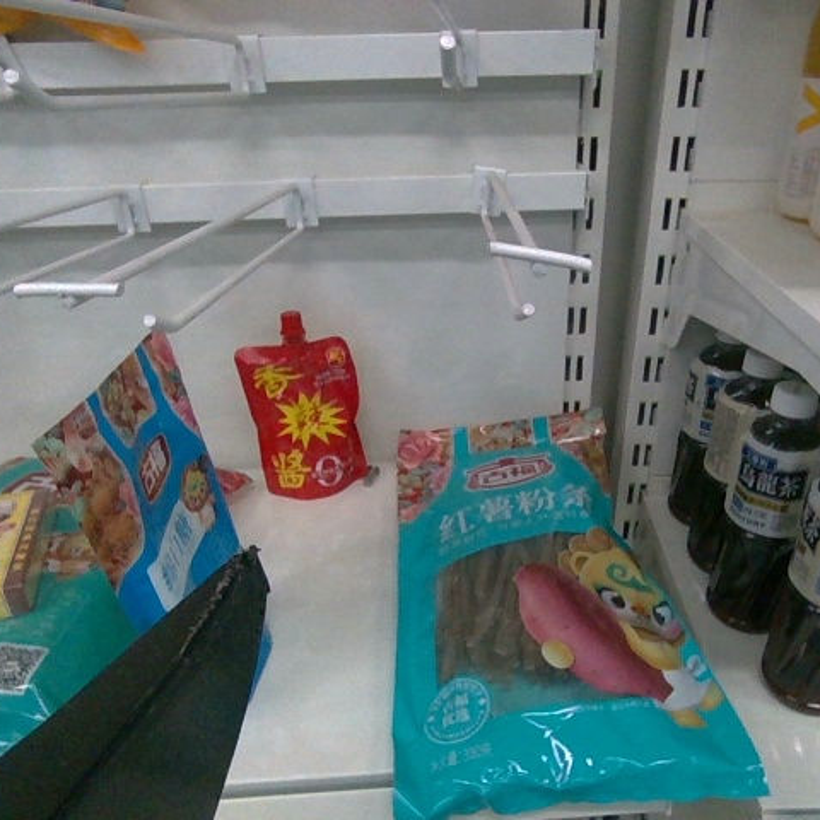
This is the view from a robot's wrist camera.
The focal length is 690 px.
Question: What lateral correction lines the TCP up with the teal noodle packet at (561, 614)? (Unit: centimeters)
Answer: 4.5 centimeters to the right

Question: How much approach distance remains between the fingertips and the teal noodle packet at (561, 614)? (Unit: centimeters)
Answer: 24.6 centimeters

